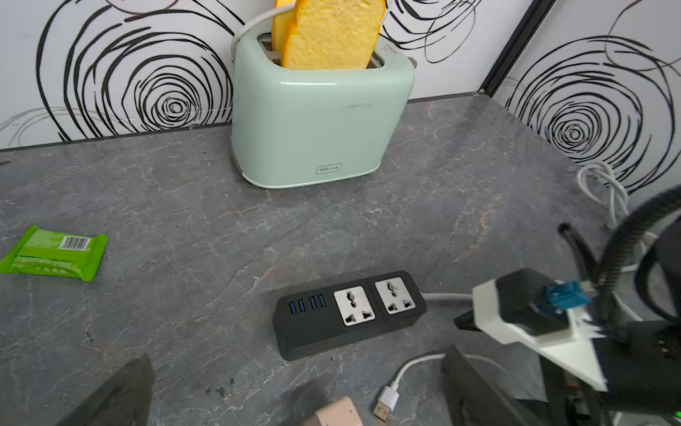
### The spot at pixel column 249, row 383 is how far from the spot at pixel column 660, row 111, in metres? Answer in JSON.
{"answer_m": 0.809}

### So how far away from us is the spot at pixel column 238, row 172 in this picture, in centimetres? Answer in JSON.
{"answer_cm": 43.4}

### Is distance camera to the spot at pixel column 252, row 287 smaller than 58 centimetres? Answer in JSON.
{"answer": true}

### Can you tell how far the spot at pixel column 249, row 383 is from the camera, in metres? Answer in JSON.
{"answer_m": 0.285}

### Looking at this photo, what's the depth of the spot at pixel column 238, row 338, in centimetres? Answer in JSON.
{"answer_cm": 30.4}

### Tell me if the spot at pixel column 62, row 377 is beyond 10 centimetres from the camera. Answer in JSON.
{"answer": true}

